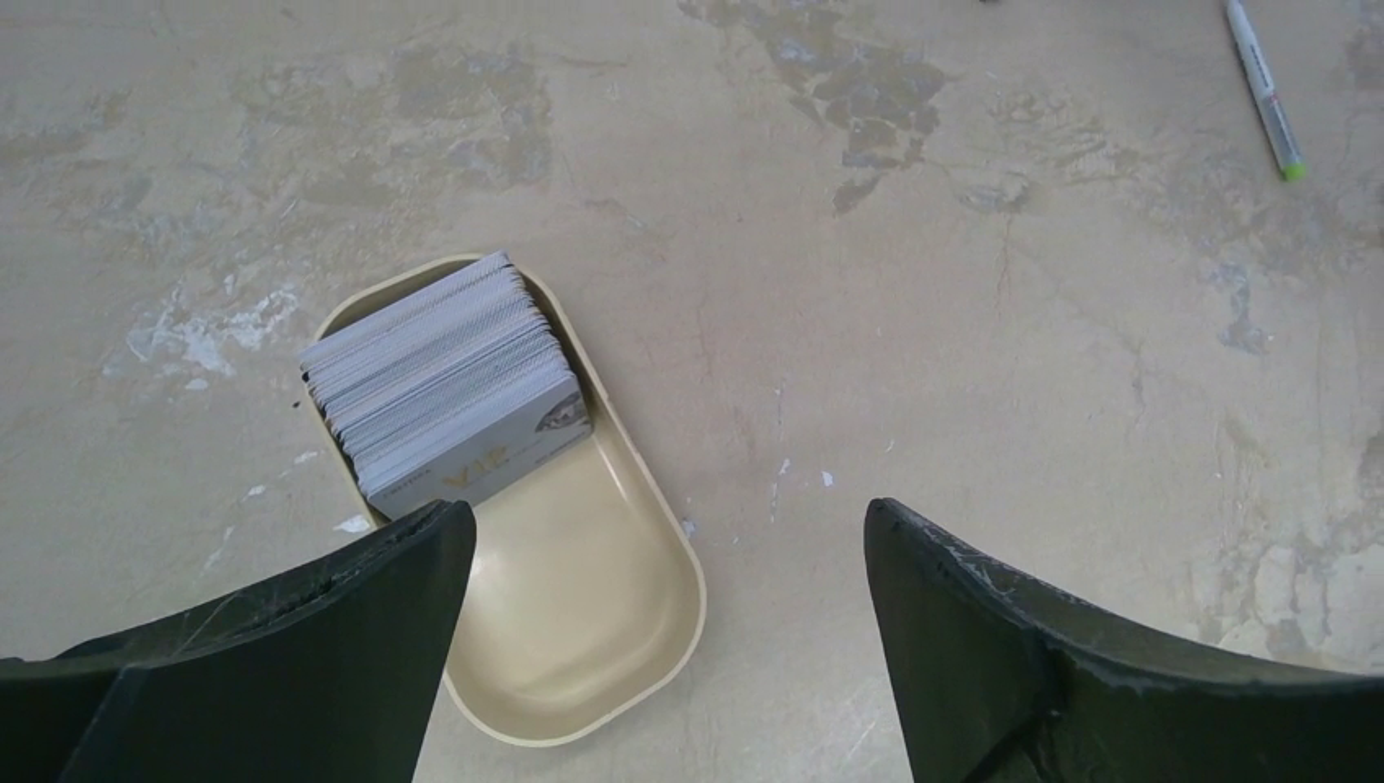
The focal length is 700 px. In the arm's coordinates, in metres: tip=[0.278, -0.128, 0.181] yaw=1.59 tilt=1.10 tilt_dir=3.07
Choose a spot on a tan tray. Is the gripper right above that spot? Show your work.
Tan tray: pixel (583, 610)
Where the gripper would land: (616, 552)
Gap right in the picture: about -0.014 m
Gap up in the picture: about -0.025 m
Picture right, in the arm's axes = (cos(yaw), sin(yaw)) = (cos(1.59), sin(1.59)) = (-0.019, 1.000)
Picture up, in the arm's axes = (-sin(yaw), cos(yaw)) = (-1.000, -0.019)
Move = gap right * picture right + gap up * picture up = -0.014 * (-0.019, 1.000) + (-0.025) * (-1.000, -0.019) = (0.025, -0.014) m
New position = tip + move = (0.278, -0.128) + (0.025, -0.014) = (0.303, -0.142) m
Length of the move = sqrt(0.025^2 + (-0.014)^2) = 0.029 m
Lined up (within 0.02 m)? 0.029 >= 0.02, so no
